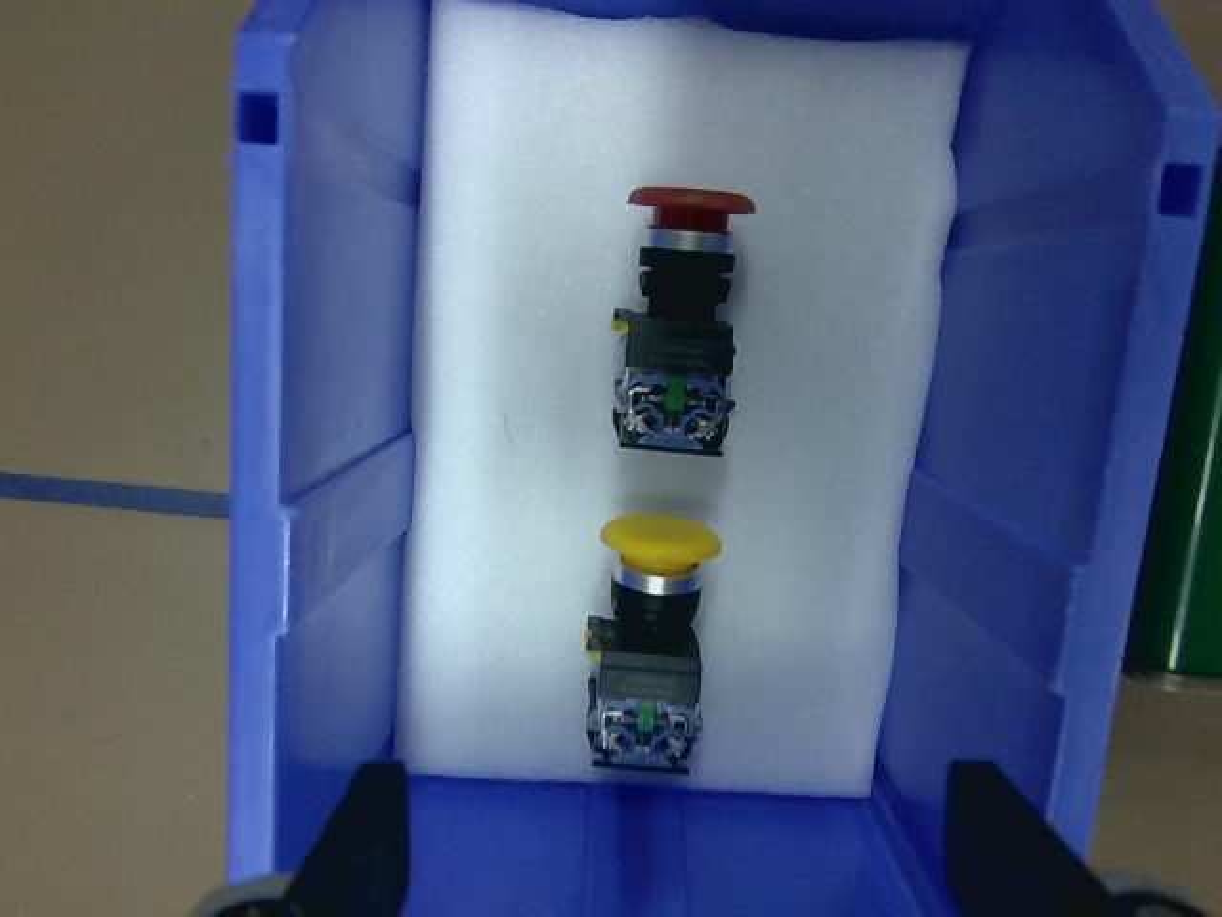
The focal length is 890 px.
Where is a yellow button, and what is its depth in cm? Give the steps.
Location: (659, 545)
Endpoints: (606, 544), (720, 544)
Span in pixels = 720 - 606 = 114 px
Actual span ~ 3.7 cm
Distance = focal length * actual span / span in pixels = 890 * 3.7 / 114 = 28.9 cm
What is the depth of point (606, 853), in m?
0.30
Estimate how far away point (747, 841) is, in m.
0.30
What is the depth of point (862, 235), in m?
0.29
